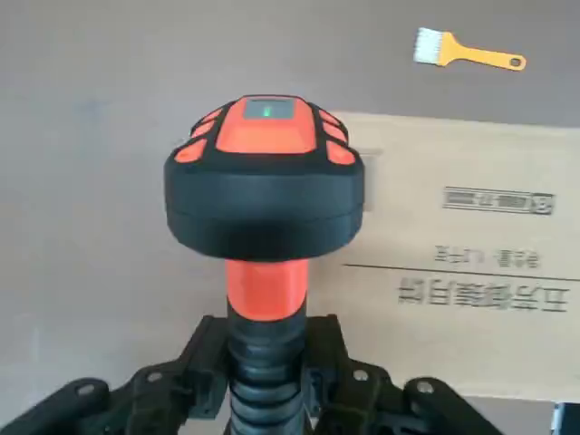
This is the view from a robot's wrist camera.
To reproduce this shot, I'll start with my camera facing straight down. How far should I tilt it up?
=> Roughly 5 deg.
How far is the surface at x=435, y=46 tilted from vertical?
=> Roughly 89 deg.
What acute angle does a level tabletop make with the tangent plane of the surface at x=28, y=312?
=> Roughly 0 deg.
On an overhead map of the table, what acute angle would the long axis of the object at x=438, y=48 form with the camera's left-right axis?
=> Roughly 10 deg.
